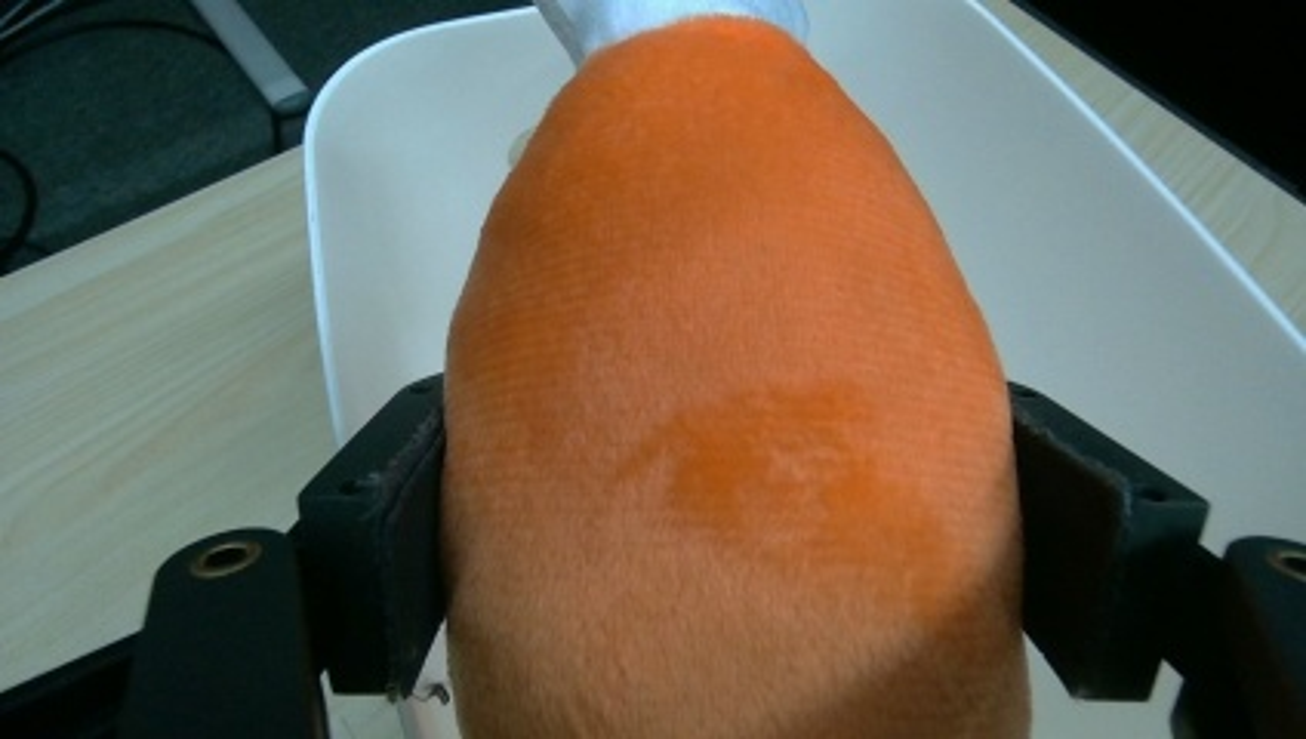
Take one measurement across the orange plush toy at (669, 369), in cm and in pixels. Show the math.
Real size ~ 6.0 cm
Edges: (448, 369), (999, 369)
Size in the image = 999 - 448 = 551 px
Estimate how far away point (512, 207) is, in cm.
7.5
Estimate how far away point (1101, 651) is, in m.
0.066
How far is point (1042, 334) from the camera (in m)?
0.213
